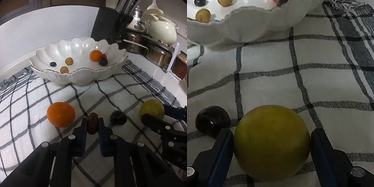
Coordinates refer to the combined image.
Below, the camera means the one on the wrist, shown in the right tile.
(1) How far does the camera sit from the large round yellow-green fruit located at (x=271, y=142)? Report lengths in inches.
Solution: 4.1 in
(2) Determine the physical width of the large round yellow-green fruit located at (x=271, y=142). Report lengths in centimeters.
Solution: 4.4 cm
